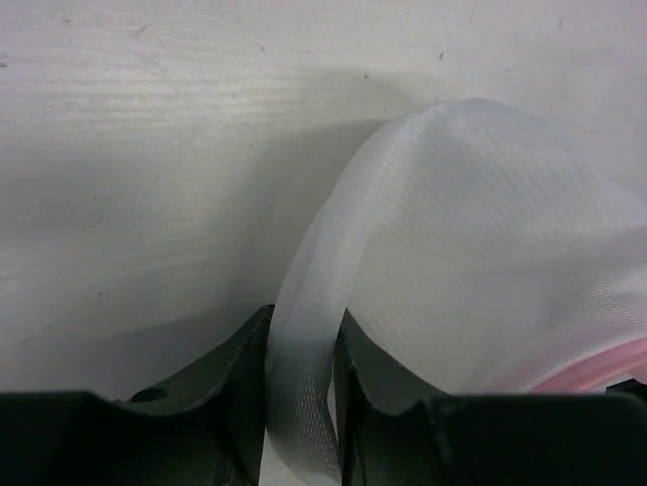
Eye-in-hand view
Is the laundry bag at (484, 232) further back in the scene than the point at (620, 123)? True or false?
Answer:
false
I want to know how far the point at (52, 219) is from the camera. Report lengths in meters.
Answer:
0.11
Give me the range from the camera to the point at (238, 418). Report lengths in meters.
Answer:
0.08
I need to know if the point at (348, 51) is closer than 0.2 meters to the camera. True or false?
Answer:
true
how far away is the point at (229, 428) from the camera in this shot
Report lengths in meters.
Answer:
0.07
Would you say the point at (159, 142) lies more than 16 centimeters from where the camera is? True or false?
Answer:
false
